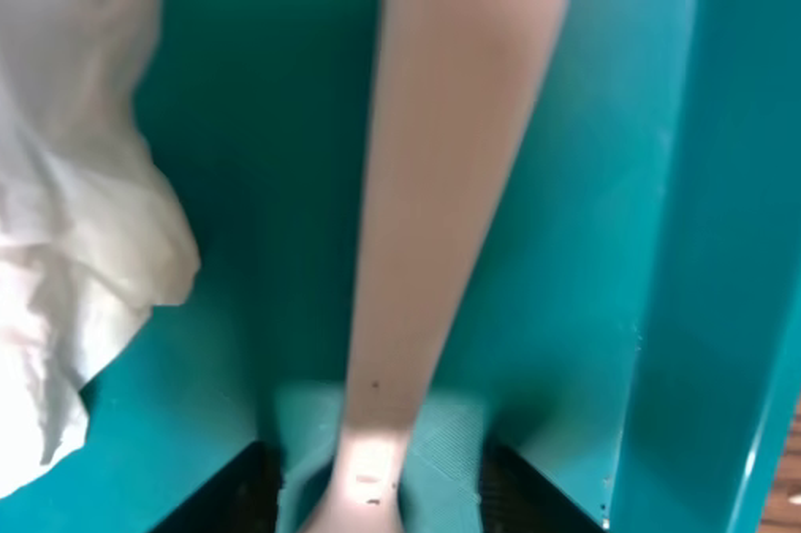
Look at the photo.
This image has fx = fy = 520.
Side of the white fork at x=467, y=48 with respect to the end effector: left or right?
Right.
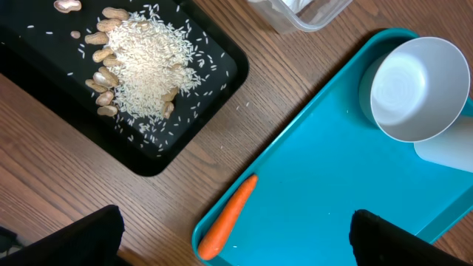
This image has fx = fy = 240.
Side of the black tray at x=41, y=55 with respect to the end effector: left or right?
Left.
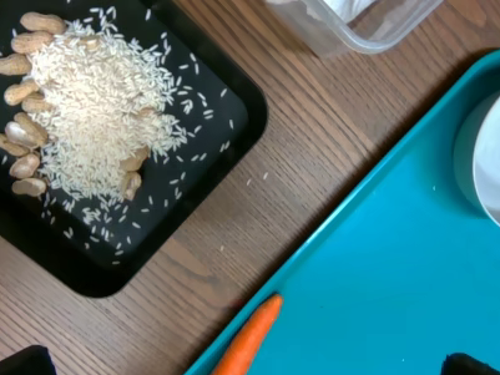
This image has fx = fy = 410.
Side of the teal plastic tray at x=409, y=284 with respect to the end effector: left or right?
Right.
